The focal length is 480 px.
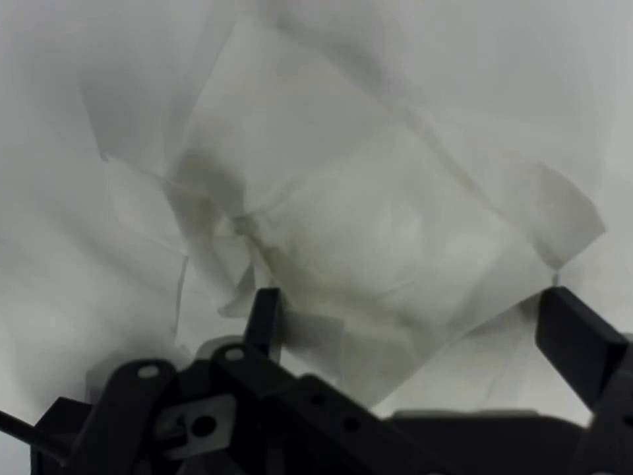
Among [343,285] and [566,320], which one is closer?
[566,320]

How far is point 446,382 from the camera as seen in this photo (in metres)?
0.19

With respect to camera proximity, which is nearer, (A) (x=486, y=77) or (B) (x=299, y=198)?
(A) (x=486, y=77)

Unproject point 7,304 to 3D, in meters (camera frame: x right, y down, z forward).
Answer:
(-0.136, 0.029, 0.214)

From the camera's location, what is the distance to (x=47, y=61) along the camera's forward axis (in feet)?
0.53

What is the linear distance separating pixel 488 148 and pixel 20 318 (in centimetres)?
20.7

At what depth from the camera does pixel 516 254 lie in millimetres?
159

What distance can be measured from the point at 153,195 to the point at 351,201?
0.07m

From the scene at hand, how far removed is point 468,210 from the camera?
15.6 cm

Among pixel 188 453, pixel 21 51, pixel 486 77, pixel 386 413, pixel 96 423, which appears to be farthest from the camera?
pixel 386 413

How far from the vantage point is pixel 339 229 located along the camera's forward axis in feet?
0.54

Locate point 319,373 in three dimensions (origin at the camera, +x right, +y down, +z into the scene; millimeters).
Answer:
(1, 54, 192)

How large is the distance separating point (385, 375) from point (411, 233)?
2.41 inches

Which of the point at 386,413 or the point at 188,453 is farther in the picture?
the point at 386,413

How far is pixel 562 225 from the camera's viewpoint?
0.502 ft

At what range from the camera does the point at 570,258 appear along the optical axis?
6.20 inches

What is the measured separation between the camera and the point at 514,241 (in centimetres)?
15.8

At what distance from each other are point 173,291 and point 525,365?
13.9 cm

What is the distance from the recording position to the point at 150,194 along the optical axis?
0.16m

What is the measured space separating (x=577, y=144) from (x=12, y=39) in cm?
18.1

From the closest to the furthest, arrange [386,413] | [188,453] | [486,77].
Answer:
[188,453] → [486,77] → [386,413]

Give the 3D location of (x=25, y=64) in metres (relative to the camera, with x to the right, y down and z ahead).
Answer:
(-0.097, -0.058, 0.163)

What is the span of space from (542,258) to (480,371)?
53 millimetres
